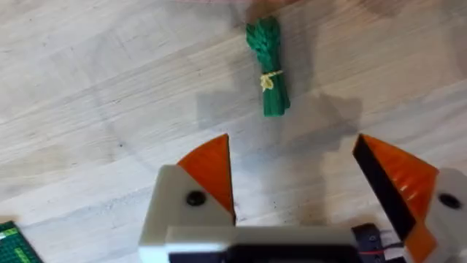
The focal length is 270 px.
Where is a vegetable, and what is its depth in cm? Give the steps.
Pixel: (269, 67)
Endpoints: (261, 18), (273, 116)
Span in the image = √((273 - 261)² + (116 - 18)²) = 99 px
True span ≈ 9.7 cm
Distance from the camera = focal length · true span / span in the image = 270 · 9.7 / 99 = 26.5 cm
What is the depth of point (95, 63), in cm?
29.3
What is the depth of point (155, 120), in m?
0.312
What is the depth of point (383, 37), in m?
0.275
